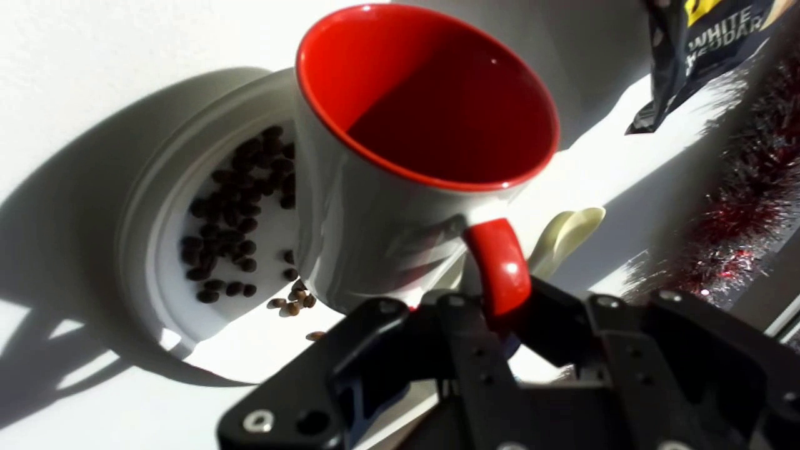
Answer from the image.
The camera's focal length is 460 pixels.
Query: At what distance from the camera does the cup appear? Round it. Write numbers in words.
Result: Eighteen centimetres
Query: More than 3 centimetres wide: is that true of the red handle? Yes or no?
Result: No
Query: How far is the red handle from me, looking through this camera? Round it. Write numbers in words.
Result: Thirteen centimetres
